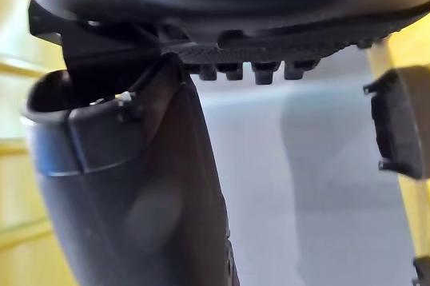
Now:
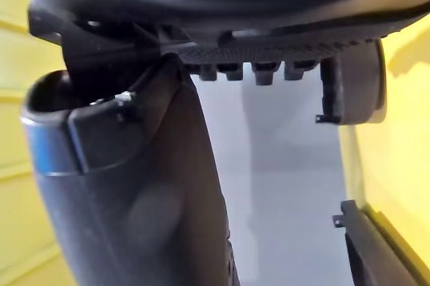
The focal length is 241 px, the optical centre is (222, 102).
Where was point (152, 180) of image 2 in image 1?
on the gripper
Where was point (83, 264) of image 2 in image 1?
on the gripper
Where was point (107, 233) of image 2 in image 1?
on the gripper
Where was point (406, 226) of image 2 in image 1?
out of view
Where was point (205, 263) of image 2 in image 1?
on the gripper
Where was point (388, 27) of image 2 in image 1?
on the gripper
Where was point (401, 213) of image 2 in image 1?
out of view
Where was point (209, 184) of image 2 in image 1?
on the gripper
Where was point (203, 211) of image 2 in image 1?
on the gripper
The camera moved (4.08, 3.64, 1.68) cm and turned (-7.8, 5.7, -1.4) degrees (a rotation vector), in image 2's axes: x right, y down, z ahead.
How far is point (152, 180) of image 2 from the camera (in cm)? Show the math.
Match in image 1: it moves with the camera, so can't triangulate
Estimated depth: about 5.9 cm
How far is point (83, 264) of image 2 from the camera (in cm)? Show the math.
Match in image 1: it moves with the camera, so can't triangulate
Estimated depth: about 6.4 cm
